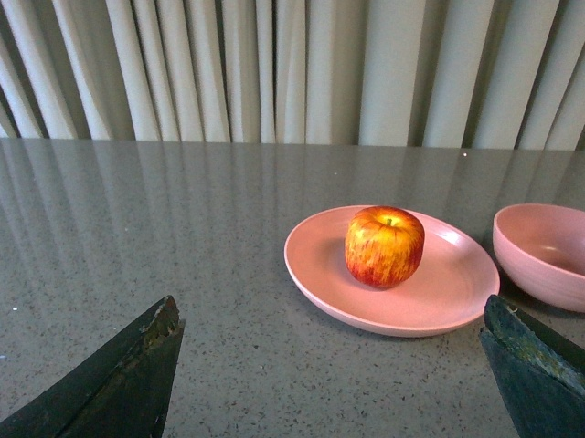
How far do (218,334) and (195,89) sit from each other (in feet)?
1.763

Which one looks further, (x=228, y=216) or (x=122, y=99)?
(x=122, y=99)

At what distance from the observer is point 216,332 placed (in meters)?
0.291

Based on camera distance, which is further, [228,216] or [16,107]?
[16,107]

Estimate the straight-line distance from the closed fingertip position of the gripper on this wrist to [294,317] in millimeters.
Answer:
212

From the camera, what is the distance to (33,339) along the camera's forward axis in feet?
0.928

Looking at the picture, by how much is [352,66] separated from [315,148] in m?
0.164

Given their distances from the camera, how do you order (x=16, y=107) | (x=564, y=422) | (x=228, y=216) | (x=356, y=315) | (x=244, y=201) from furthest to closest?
(x=16, y=107)
(x=244, y=201)
(x=228, y=216)
(x=356, y=315)
(x=564, y=422)

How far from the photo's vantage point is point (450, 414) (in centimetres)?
23.0

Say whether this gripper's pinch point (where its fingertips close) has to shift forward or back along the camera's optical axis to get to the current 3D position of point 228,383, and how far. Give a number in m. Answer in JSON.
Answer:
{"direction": "forward", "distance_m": 0.148}

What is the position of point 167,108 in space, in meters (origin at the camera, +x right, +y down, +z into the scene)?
(-0.239, -0.224, 0.698)

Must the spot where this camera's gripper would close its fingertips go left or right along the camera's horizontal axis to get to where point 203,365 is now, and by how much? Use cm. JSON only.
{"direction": "left", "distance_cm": 7.3}

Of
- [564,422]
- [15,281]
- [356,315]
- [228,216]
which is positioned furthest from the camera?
[228,216]

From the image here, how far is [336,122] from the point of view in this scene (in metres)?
0.720

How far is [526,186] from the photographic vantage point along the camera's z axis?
0.562m

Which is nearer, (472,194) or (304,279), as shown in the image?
(304,279)

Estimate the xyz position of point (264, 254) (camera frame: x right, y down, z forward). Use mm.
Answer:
(-29, 32, 388)

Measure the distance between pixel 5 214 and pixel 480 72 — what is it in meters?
0.790

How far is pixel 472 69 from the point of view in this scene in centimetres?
64.0

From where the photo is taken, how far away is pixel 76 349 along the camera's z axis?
0.274m

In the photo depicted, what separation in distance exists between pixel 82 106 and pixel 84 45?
12.9 centimetres

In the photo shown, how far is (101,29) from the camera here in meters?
0.645

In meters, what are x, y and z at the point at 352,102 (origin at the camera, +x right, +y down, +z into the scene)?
(0.117, -0.238, 0.712)

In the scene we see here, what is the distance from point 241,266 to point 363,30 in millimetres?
505

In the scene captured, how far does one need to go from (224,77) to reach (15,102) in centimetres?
41.7

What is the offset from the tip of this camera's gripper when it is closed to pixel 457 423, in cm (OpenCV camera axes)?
(9.4, 10.3, 12.3)

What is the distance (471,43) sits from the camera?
0.615m
